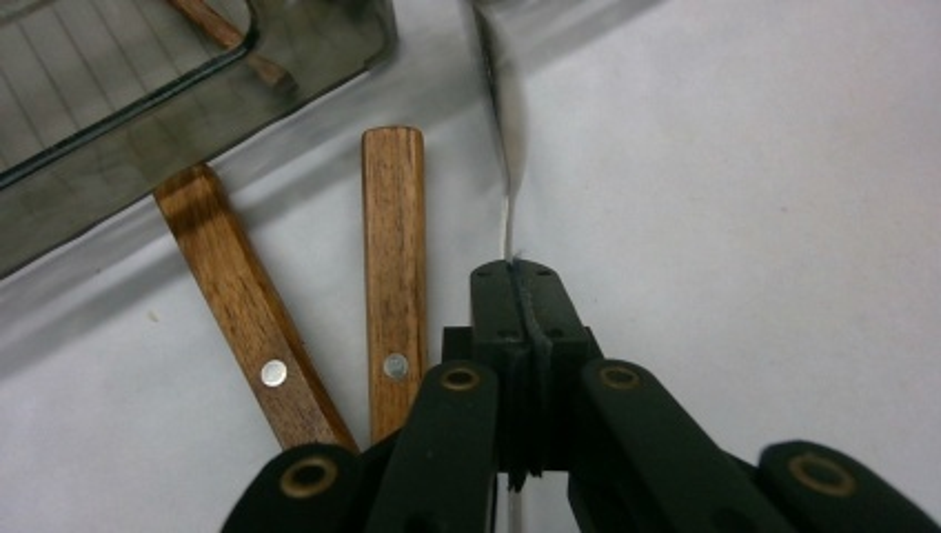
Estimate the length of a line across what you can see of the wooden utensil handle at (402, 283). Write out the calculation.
True size ≈ 1.4 cm
Edge pixels: (367, 284), (425, 283)
Apparent size = √((425 − 367)² + (284 − 283)²) = 58 px
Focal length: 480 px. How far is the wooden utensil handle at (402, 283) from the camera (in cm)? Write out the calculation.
Depth = focal length × true size / apparent size = 480 × 1.4 / 58 = 11.6 cm
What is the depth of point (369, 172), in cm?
12.3
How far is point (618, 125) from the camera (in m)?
0.140
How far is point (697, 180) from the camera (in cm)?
13.7
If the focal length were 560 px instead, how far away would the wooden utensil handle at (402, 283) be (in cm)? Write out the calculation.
Depth = focal length × true size / apparent size = 560 × 1.4 / 58 = 13.5 cm
